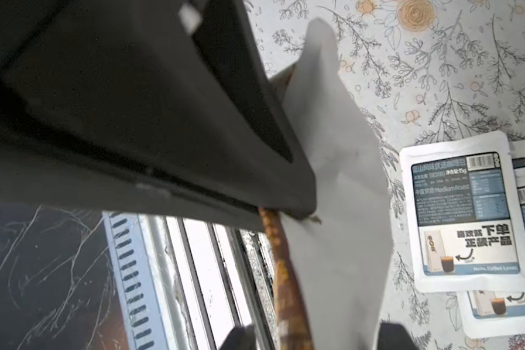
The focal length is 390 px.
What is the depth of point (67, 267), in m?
0.428
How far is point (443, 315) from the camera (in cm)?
35.1
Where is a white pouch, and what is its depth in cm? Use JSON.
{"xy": [459, 185], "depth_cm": 35.2}
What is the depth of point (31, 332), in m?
0.418
